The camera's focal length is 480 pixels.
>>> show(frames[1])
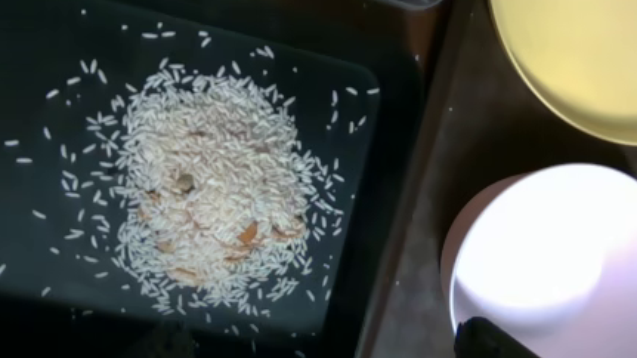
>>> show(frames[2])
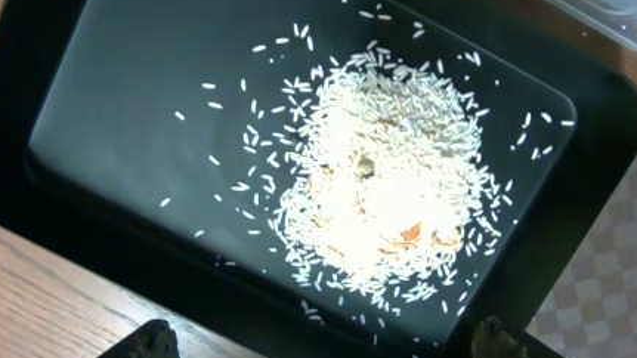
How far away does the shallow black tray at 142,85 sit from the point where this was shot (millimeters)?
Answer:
244
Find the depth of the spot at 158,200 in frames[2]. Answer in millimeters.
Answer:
254
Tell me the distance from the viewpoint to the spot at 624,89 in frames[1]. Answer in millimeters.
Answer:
265
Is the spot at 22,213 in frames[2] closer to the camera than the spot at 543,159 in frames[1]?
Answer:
yes
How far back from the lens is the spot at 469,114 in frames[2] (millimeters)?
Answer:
242
